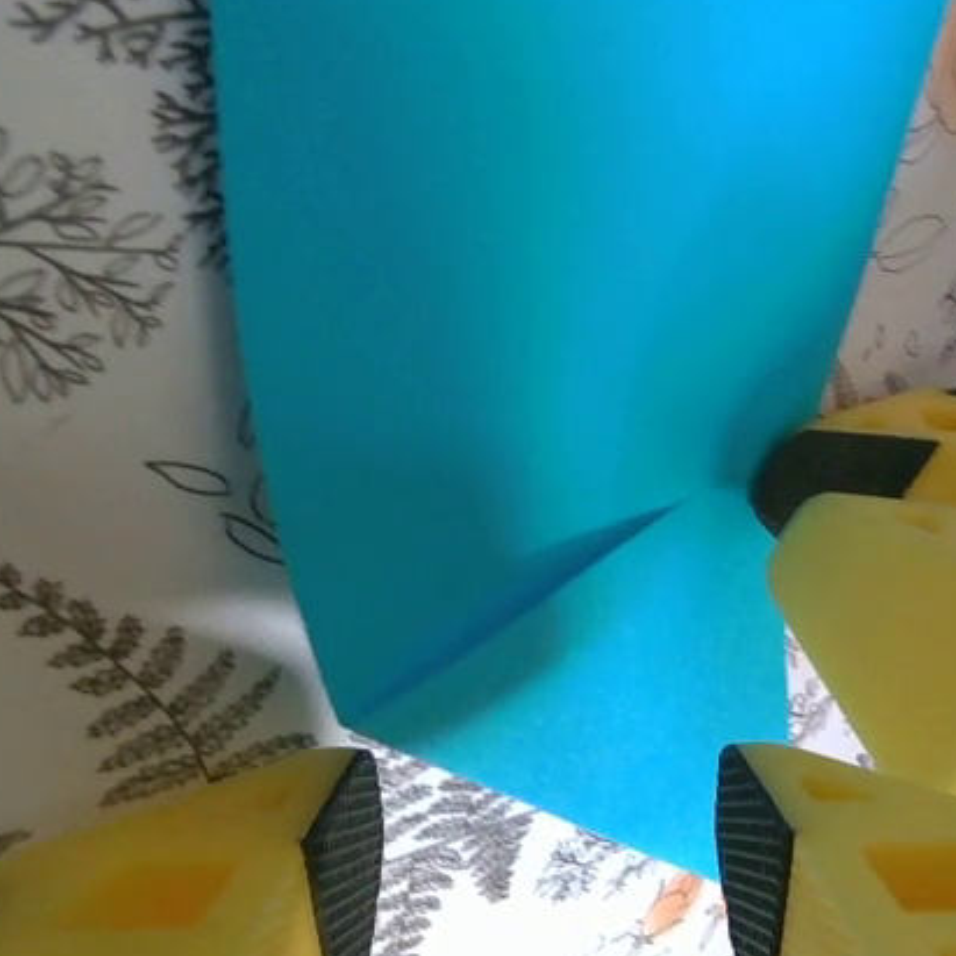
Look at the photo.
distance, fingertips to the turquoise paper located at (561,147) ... 6.4 cm.
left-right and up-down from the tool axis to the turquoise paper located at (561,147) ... Right: 0.1 cm, up: 6.0 cm.
